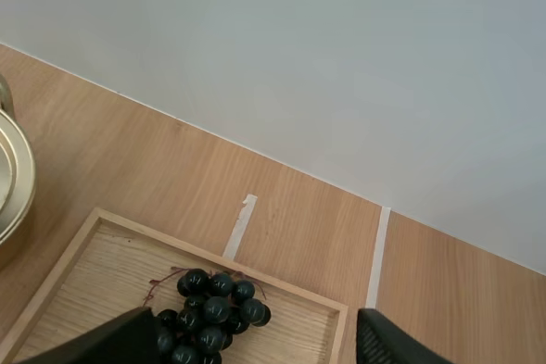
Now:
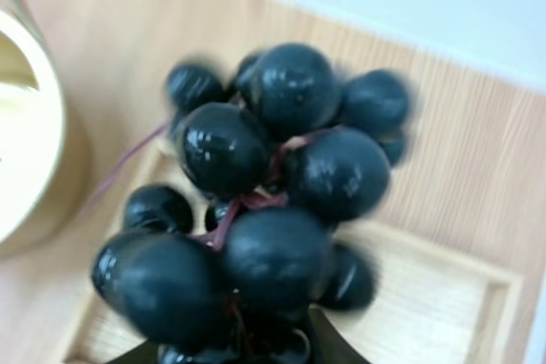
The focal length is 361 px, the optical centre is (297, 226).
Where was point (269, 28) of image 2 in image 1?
[184, 142]
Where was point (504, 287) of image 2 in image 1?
[338, 312]
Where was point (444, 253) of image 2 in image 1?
[299, 290]
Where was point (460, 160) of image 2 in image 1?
[310, 235]
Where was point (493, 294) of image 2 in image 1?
[332, 320]
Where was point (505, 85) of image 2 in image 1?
[336, 191]
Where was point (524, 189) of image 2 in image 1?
[350, 254]
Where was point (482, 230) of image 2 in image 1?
[325, 279]
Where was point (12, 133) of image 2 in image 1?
out of view
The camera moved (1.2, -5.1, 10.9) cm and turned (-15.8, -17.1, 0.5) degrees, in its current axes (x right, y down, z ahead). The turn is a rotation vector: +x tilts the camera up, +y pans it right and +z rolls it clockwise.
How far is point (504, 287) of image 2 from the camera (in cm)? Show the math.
Same point in image 1: (338, 312)
Lens distortion: small
With the camera's turn undone = (338, 312) rotated by (15.8, 17.1, -0.5) degrees = (453, 212)
Shift in y = 212 − 287 = -75 px
Pixels from centre = 212 − 226 = -14 px
Depth = (focal length × move down − pixels from centre × move ahead) ÷ shift = (361 × (-5.1) − (-14) × 10.9) ÷ (-75) = (-1841.1 − (-152.6)) ÷ (-75) = -1688.5 ÷ (-75) = 22.5 cm
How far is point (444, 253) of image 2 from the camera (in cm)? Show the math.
Same point in image 1: (299, 290)
Lens distortion: small
With the camera's turn undone = (299, 290) rotated by (15.8, 17.1, -0.5) degrees = (410, 189)
Shift in y = 189 − 253 = -64 px
Pixels from centre = 189 − 226 = -37 px
Depth = (focal length × move down − pixels from centre × move ahead) ÷ shift = (361 × (-5.1) − (-37) × 10.9) ÷ (-64) = (-1841.1 − (-403.3)) ÷ (-64) = -1437.8 ÷ (-64) = 22.5 cm
